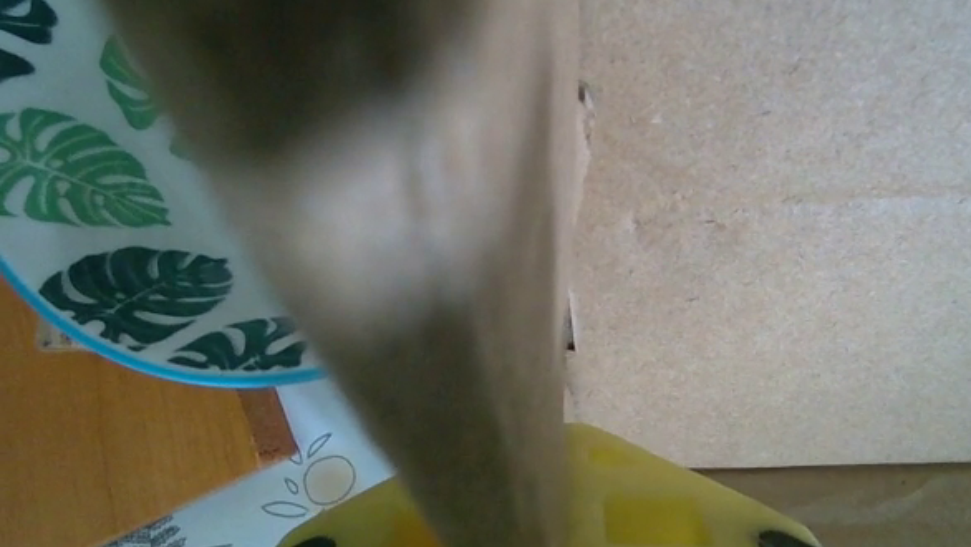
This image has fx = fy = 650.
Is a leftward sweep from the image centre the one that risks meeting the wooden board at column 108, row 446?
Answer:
Yes
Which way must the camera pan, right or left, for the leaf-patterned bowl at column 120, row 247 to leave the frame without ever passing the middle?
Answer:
Right
